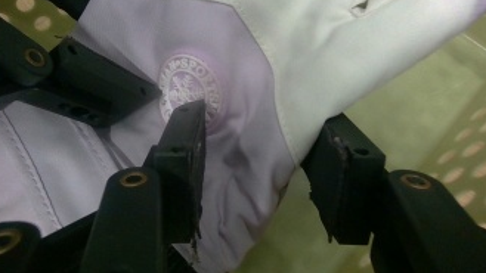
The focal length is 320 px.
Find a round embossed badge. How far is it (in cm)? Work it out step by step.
Pixel: (186, 80)
Edge pixels: (161, 89), (219, 89)
Size in the image = 219 − 161 = 58 px
Actual size ≈ 1.8 cm
Depth = focal length × actual size ÷ size in the image = 320 × 1.8 ÷ 58 = 9.9 cm
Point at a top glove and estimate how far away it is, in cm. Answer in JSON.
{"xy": [251, 21], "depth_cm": 9.0}
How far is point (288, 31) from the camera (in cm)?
8.8
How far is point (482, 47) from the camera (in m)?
0.187
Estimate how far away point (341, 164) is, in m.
0.070
